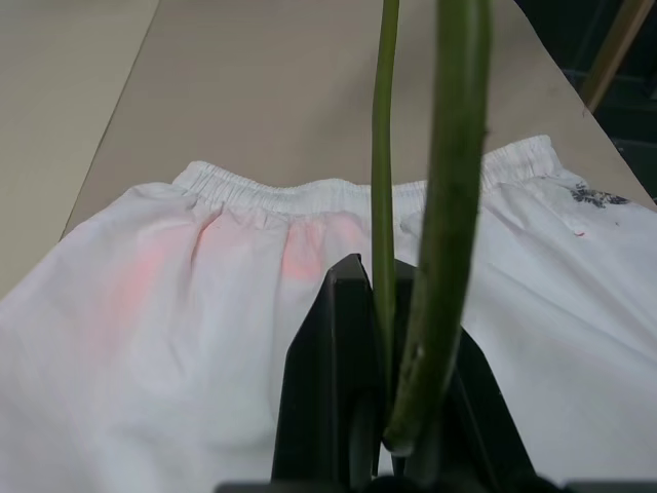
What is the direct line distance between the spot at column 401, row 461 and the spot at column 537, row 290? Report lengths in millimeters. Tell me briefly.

Approximately 166 millimetres.

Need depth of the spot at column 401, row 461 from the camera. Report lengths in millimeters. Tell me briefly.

Roughly 66 millimetres.

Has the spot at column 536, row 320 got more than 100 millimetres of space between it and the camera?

Yes.

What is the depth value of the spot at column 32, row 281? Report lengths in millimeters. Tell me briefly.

212 millimetres.

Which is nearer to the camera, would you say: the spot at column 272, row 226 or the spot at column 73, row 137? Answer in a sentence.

The spot at column 272, row 226 is in front.

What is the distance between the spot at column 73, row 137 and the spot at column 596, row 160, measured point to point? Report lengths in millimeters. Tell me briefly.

Roughly 389 millimetres in a straight line.

